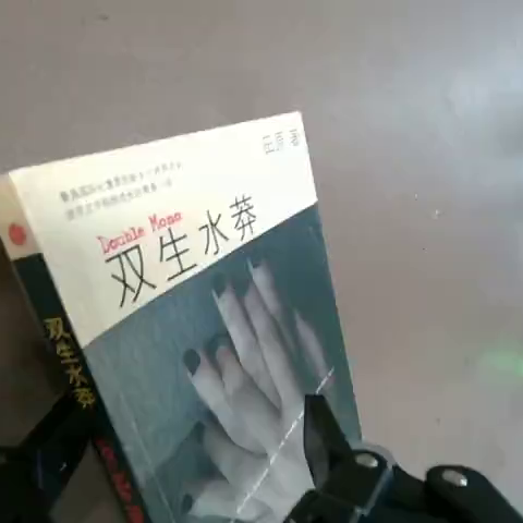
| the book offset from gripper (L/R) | Left: 1 cm. |
